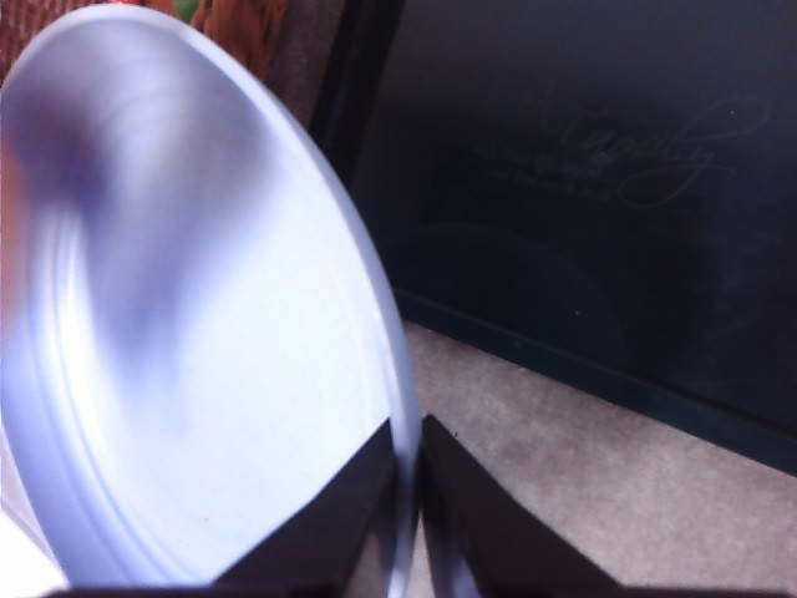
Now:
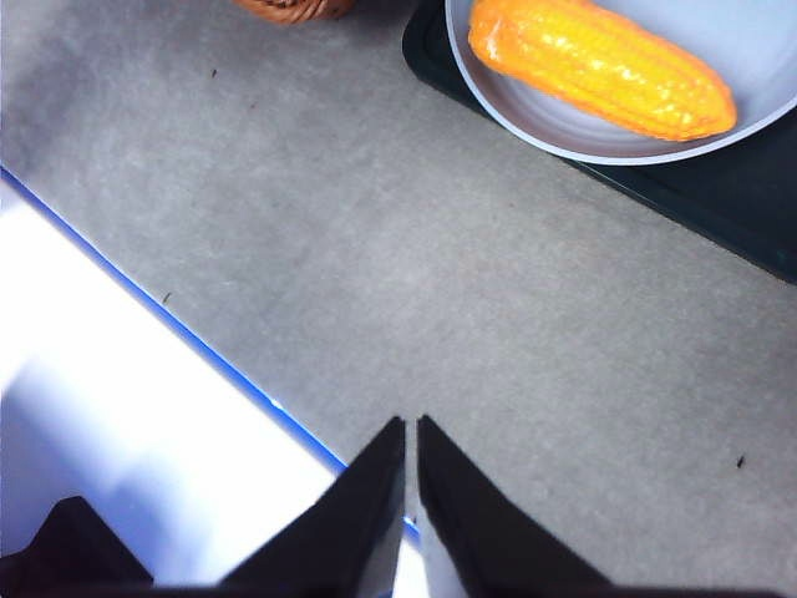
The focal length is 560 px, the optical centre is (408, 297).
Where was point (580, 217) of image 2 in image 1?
[551, 441]
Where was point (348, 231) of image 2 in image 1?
hidden
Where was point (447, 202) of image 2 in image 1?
hidden
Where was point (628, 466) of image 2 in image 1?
out of view
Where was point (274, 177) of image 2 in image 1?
hidden
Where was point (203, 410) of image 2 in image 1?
out of view
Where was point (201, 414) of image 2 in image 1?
out of view
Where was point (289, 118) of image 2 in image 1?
hidden
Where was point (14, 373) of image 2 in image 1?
out of view
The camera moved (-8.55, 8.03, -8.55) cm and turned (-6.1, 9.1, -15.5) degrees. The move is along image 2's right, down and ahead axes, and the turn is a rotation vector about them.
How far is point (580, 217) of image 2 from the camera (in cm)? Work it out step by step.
In image 1: (551, 441)
Lens distortion: small
Corrected for the turn = (551, 441) rotated by (6.1, -9.1, 15.5) degrees = (424, 397)
Disparity in y = 397 − 217 = 180 px
Pixels from centre = 397 − 297 = 100 px
Depth = (focal length × move down − pixels from centre × move ahead) ÷ disparity = (560 × 8.03 − 100 × (-8.55)) ÷ 180 = (4496.8 − (-855)) ÷ 180 = 5351.8 ÷ 180 = 29.7 cm
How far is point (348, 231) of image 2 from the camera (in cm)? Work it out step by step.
In image 1: hidden, so can't triangulate
Depth ≈ 34.2 cm
